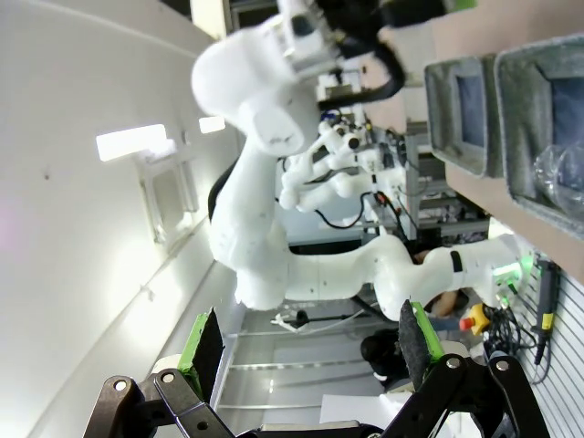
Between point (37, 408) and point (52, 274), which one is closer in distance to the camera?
point (37, 408)

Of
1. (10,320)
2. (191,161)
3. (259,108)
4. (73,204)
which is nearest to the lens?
(259,108)

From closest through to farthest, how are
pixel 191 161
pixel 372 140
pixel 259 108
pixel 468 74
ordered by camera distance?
pixel 259 108
pixel 468 74
pixel 372 140
pixel 191 161

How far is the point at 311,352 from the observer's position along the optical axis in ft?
13.271

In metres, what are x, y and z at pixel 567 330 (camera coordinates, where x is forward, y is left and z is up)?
(0.511, -0.598, -0.223)

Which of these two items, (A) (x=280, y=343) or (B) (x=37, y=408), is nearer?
(B) (x=37, y=408)

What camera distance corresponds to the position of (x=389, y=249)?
80.0 cm

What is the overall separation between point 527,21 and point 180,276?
3.004m

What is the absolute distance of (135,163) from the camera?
7.894 feet

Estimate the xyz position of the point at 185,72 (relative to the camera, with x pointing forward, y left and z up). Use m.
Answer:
(3.446, 1.193, 1.782)

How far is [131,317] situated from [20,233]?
1061 millimetres

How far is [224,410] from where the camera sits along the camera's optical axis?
3423 mm

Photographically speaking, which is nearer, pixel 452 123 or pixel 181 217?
pixel 452 123

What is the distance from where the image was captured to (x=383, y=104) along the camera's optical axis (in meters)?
1.881

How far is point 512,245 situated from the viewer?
2.391 feet

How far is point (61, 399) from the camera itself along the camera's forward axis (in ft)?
4.323

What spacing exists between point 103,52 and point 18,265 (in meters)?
1.631

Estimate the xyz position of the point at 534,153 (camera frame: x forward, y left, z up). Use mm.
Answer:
(396, -367, 110)

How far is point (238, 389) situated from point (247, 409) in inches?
12.33

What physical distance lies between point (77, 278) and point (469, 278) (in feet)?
6.309

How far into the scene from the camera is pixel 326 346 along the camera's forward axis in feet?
13.444

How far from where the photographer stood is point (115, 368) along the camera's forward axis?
1824 mm

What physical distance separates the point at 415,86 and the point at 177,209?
242.1cm
